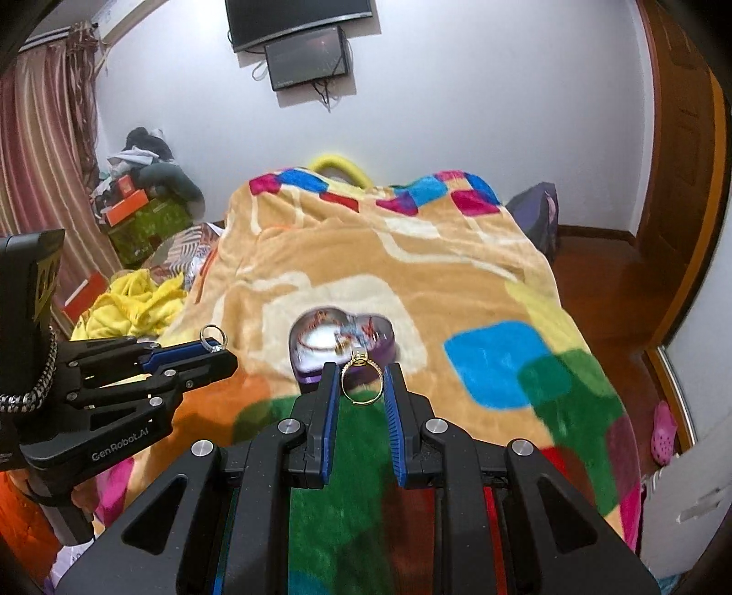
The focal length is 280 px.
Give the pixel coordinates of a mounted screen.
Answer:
(309, 56)

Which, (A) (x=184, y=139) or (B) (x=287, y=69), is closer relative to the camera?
(B) (x=287, y=69)

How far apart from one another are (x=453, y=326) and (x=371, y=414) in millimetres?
128

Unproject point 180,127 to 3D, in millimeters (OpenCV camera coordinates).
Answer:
(-1103, -1097, 1262)

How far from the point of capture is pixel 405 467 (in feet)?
0.224

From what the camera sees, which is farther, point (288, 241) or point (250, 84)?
point (250, 84)

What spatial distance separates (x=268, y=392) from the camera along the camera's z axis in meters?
0.251

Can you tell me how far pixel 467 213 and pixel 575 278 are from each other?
1.003 meters

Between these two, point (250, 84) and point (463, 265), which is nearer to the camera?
point (463, 265)

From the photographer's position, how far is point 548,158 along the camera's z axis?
1.150 metres

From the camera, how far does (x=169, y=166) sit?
4.287ft

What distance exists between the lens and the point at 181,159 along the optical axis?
1409 mm

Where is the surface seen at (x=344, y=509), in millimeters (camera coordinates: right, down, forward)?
(-8, 140, 155)

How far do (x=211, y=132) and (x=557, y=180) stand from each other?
6.709 feet

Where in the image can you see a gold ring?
(361, 379)

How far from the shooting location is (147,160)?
1.213m

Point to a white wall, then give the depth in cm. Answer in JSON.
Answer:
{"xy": [457, 113], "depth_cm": 112.0}

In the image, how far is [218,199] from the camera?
1.598 m

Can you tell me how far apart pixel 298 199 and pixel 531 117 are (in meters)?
1.334

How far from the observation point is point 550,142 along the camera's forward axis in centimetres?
108.8
